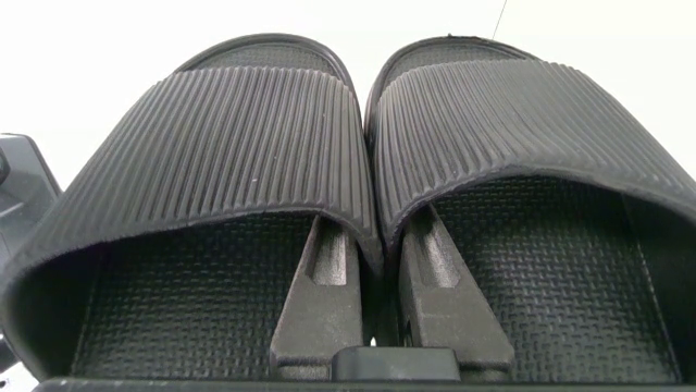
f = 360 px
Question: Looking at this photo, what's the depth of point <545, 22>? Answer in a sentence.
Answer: In this image, the depth of point <545, 22> is roughly 16.8 inches.

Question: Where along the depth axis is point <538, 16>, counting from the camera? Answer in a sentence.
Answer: The depth at point <538, 16> is 17.0 inches.

